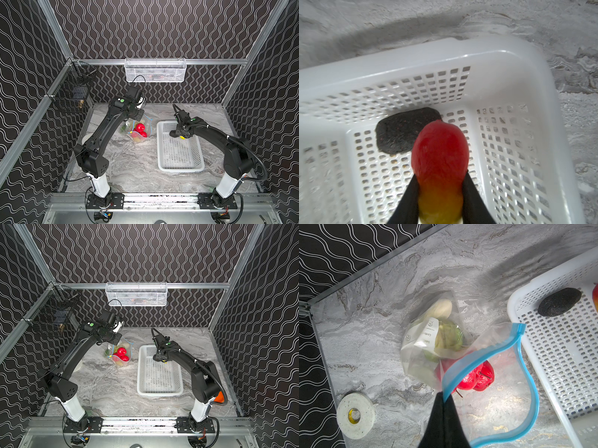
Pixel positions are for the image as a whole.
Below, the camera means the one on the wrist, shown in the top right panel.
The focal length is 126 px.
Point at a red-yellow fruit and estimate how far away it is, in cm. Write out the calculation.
Pixel: (440, 147)
Edge pixels: (413, 172), (467, 172)
Apparent span = 467 - 413 = 54 px
Physical span ≈ 3.6 cm
Depth = focal length * physical span / apparent span = 126 * 3.6 / 54 = 8.4 cm
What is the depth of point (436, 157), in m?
0.080
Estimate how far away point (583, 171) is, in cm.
19.1
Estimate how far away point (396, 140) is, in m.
0.141
